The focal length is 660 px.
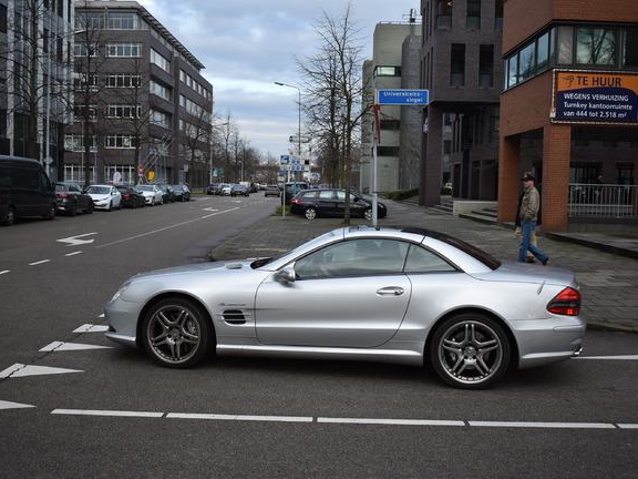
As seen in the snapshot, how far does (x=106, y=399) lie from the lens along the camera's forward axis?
16.6 feet

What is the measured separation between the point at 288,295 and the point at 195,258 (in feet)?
30.7

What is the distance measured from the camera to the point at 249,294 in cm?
579

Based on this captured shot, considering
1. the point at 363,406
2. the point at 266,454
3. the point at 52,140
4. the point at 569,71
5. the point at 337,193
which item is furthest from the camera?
the point at 52,140

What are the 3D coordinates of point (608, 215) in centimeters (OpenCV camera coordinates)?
(902, -74, 2067)

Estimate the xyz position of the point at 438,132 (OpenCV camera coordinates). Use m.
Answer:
(7.66, -6.88, 42.56)

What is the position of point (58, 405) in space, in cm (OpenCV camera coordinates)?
(-194, 123, 490)

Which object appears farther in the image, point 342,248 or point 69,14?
point 69,14

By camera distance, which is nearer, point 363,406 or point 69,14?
point 363,406

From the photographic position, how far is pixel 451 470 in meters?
3.87

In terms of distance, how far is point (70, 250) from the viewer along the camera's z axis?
16.1m

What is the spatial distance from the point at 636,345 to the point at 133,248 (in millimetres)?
12381

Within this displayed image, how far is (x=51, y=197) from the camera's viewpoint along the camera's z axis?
26.8 metres

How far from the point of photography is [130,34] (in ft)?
258

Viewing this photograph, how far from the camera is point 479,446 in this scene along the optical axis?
427cm

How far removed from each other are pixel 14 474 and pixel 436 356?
332cm

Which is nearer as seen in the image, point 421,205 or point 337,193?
point 337,193

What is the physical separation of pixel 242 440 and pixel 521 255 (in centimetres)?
938

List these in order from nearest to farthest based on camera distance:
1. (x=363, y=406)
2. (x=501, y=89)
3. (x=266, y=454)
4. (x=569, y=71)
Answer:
(x=266, y=454)
(x=363, y=406)
(x=569, y=71)
(x=501, y=89)

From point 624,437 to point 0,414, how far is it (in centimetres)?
433

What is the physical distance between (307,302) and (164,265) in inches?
333

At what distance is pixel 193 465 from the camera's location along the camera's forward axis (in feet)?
12.7

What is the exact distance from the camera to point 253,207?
43639 mm
